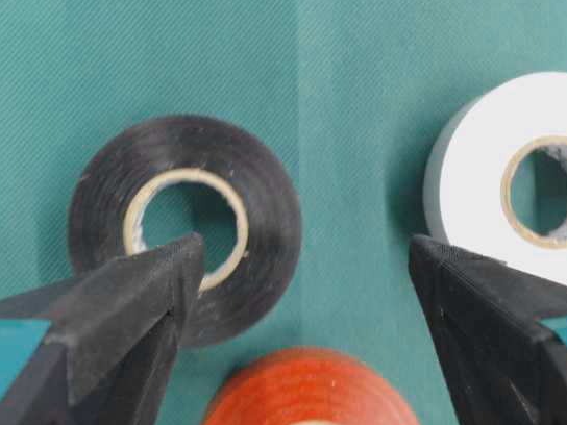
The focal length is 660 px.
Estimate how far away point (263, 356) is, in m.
0.217
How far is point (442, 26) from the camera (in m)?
0.226
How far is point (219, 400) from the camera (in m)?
0.205
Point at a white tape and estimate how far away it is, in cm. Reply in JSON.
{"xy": [475, 175], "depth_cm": 20.7}
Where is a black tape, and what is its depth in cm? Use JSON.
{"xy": [268, 197], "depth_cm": 20.0}
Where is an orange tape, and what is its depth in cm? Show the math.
Location: (314, 400)
Opposite edges: (215, 397), (403, 398)
Size in the image = sqrt((403 - 215)^2 + (398 - 397)^2) = 188 px
True size: about 5.8 cm
Distance = focal length * true size / size in the image = 660 * 5.8 / 188 = 20.4 cm
